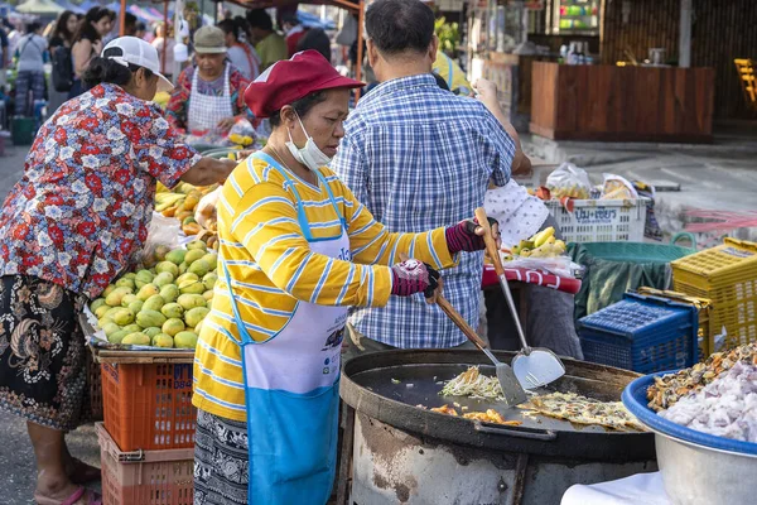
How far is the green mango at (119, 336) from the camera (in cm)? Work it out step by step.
Opposite edges: (110, 342), (128, 331)
Actual size ≈ 9.2 cm
Size in the image = √((128 − 110)² + (342 − 331)²) = 21 px
Focal length ≈ 1130 px
Depth = focal length × actual size / size in the image = 1130 × 9.2 / 21 = 495.0 cm
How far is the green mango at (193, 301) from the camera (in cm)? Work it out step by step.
Opposite edges: (177, 301), (206, 301)
Actual size ≈ 13.1 cm
Size in the image = 206 − 177 = 29 px
Depth = focal length × actual size / size in the image = 1130 × 13.1 / 29 = 510.4 cm
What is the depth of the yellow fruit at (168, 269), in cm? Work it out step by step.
Opposite edges: (155, 266), (179, 271)
Actual size ≈ 11.7 cm
Size in the image = √((179 − 155)² + (271 − 266)²) = 25 px
Depth = focal length × actual size / size in the image = 1130 × 11.7 / 25 = 528.8 cm
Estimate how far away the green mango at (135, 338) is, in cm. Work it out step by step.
Opposite edges: (122, 338), (150, 339)
Actual size ≈ 11.8 cm
Size in the image = √((150 − 122)² + (339 − 338)²) = 28 px
Depth = focal length × actual size / size in the image = 1130 × 11.8 / 28 = 476.2 cm
